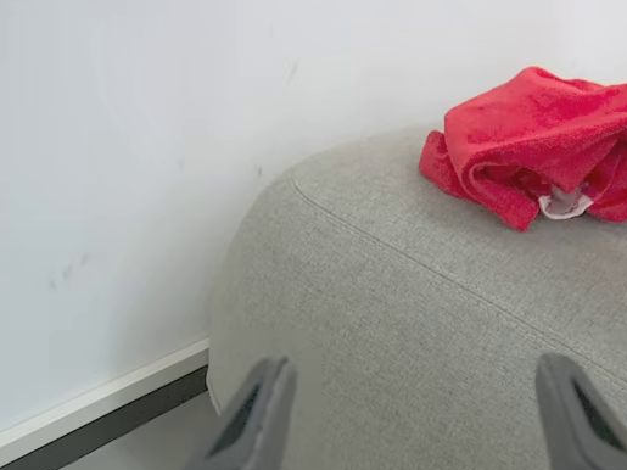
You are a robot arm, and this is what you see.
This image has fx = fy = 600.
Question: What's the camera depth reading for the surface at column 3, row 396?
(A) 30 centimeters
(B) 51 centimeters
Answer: B

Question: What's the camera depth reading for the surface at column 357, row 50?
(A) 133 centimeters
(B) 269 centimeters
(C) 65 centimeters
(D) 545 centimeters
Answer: C

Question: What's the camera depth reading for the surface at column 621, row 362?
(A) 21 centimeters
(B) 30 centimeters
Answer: B

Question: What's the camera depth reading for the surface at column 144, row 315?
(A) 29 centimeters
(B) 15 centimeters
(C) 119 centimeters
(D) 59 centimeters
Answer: D

